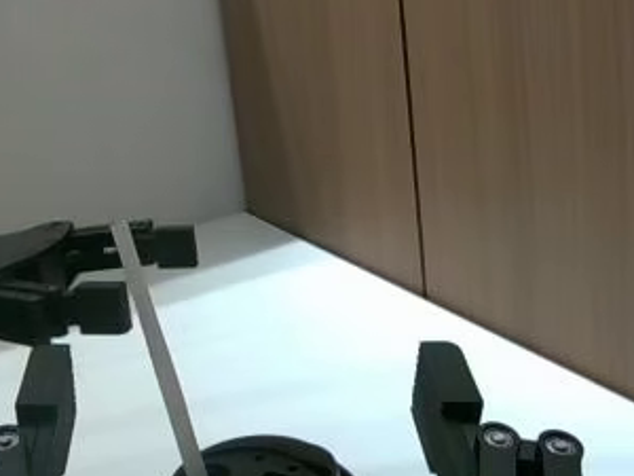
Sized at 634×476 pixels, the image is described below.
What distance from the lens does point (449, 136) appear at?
2.233ft

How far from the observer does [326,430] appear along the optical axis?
0.582 meters

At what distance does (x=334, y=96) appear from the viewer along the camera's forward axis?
0.816m

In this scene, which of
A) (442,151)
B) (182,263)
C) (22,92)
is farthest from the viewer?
(22,92)

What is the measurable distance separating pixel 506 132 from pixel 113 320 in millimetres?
398

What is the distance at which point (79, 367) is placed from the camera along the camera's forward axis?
704 millimetres

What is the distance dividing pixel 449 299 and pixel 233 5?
45.0 centimetres

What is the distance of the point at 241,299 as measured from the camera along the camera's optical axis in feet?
2.667

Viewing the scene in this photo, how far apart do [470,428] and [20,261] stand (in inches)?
8.75

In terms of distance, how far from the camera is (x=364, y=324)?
2.410ft

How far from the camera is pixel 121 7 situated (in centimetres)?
94.0

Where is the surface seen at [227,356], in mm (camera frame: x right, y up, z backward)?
(-76, -99, -702)

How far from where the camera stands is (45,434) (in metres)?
0.147

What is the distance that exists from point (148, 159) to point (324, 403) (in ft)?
1.624

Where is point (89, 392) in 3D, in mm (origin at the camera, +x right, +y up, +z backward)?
(-183, -125, -662)

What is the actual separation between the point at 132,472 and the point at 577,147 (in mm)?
362

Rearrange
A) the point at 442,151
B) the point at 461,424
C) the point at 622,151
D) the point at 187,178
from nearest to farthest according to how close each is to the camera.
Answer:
the point at 461,424
the point at 622,151
the point at 442,151
the point at 187,178

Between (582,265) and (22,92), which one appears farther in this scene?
(22,92)

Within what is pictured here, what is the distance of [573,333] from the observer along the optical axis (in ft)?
2.029

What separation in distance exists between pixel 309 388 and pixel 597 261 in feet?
0.725

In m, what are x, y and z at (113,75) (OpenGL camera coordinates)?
(-0.241, 0.193, -0.956)

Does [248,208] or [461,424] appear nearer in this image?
[461,424]

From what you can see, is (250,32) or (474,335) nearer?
(474,335)
